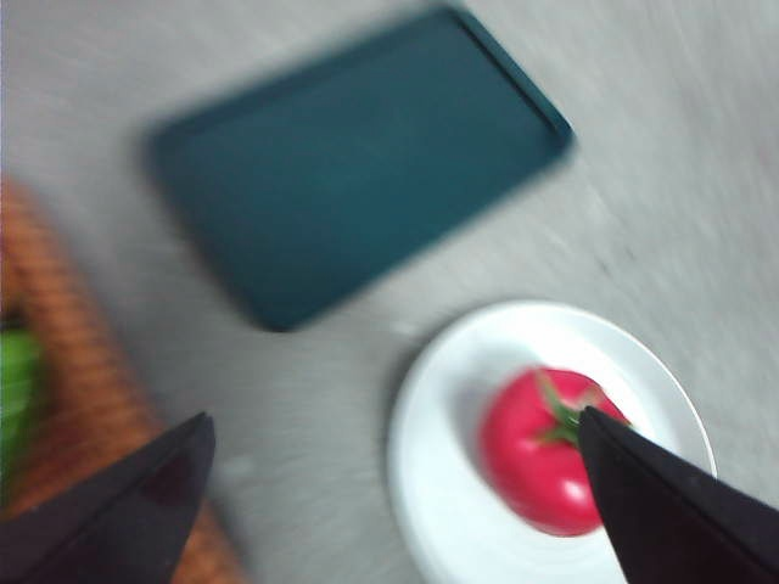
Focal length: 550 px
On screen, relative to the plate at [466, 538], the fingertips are higher.
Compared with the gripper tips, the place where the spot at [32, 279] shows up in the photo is higher.
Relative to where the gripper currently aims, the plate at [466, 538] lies 36 millimeters right and 160 millimeters down.
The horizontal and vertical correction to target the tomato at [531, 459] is 63 millimeters right and 99 millimeters down.
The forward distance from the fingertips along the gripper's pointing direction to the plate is 131 millimeters.
